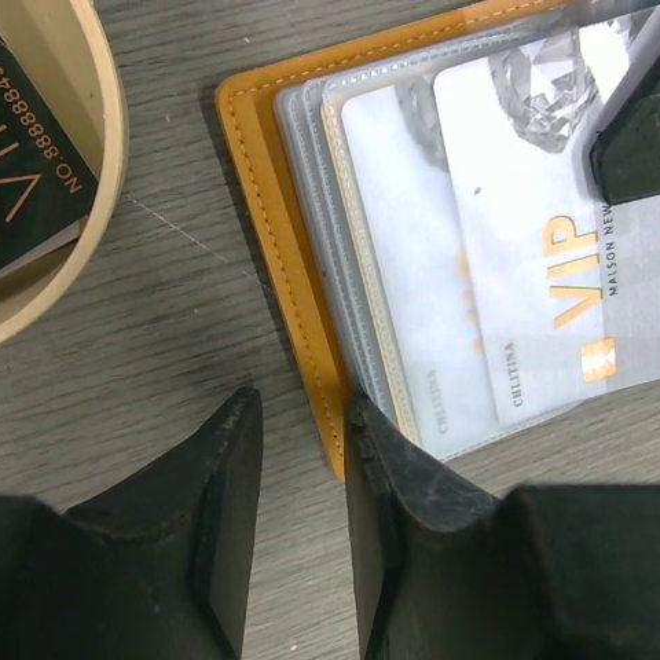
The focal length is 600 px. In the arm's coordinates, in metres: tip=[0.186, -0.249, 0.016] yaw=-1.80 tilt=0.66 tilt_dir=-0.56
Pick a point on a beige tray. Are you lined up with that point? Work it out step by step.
Beige tray: at (50, 28)
Going straight down, the gripper lands at: (296, 399)
Error right in the picture: about -0.050 m
Error up in the picture: about 0.084 m
Picture right, in the arm's axes = (cos(yaw), sin(yaw)) = (cos(-1.80), sin(-1.80)) = (-0.227, -0.974)
Picture up, in the arm's axes = (-sin(yaw), cos(yaw)) = (0.974, -0.227)
Move = error right * picture right + error up * picture up = -0.050 * (-0.227, -0.974) + 0.084 * (0.974, -0.227) = (0.093, 0.030) m
Goal = tip + move = (0.186, -0.249) + (0.093, 0.030) = (0.279, -0.219) m
Length of the move = sqrt(0.093^2 + 0.030^2) = 0.098 m
Lined up (within 0.02 m)? 0.098 >= 0.02, so no
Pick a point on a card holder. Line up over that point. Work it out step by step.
Card holder: at (248, 92)
Going straight down, the gripper lands at: (296, 399)
Error right in the picture: about -0.013 m
Error up in the picture: about 0.073 m
Picture right, in the arm's axes = (cos(yaw), sin(yaw)) = (cos(-1.80), sin(-1.80)) = (-0.227, -0.974)
Picture up, in the arm's axes = (-sin(yaw), cos(yaw)) = (0.974, -0.227)
Move = error right * picture right + error up * picture up = -0.013 * (-0.227, -0.974) + 0.073 * (0.974, -0.227) = (0.074, -0.004) m
Goal = tip + move = (0.186, -0.249) + (0.074, -0.004) = (0.260, -0.253) m
Length of the move = sqrt(0.074^2 + (-0.004)^2) = 0.074 m
Lined up already (within 0.02 m)? 0.074 >= 0.02, so no
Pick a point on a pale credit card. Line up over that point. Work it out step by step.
Pale credit card: at (587, 268)
Going straight down, the gripper lands at: (296, 399)
Error right in the picture: about 0.061 m
Error up in the picture: about 0.036 m
Picture right, in the arm's axes = (cos(yaw), sin(yaw)) = (cos(-1.80), sin(-1.80)) = (-0.227, -0.974)
Picture up, in the arm's axes = (-sin(yaw), cos(yaw)) = (0.974, -0.227)
Move = error right * picture right + error up * picture up = 0.061 * (-0.227, -0.974) + 0.036 * (0.974, -0.227) = (0.021, -0.068) m
Goal = tip + move = (0.186, -0.249) + (0.021, -0.068) = (0.207, -0.317) m
Length of the move = sqrt(0.021^2 + (-0.068)^2) = 0.071 m
Lined up already (within 0.02 m)? 0.071 >= 0.02, so no
